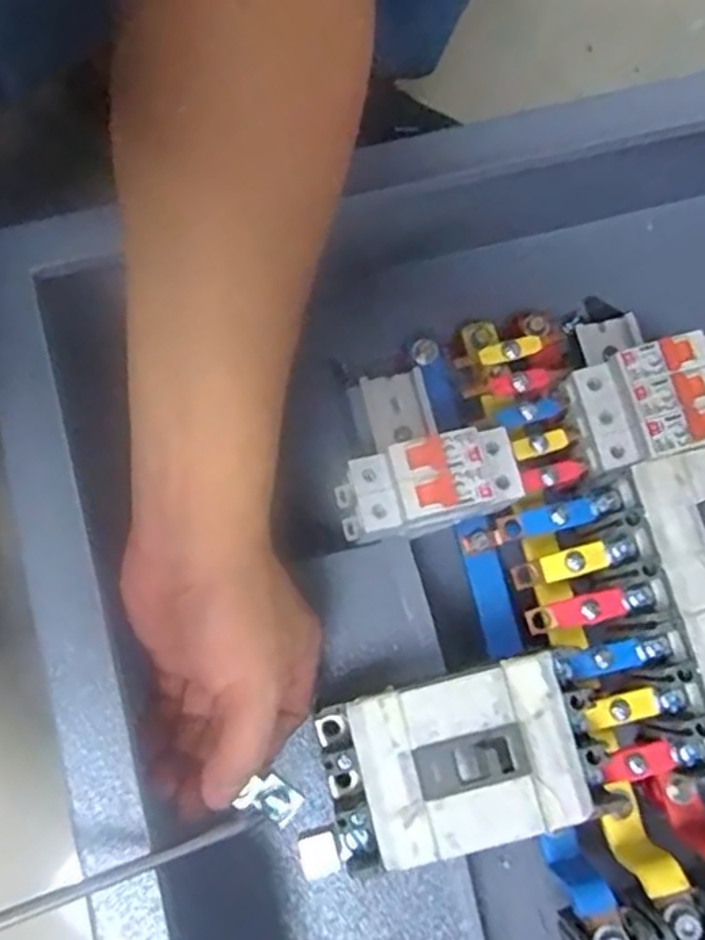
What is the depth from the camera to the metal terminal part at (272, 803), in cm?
37.1
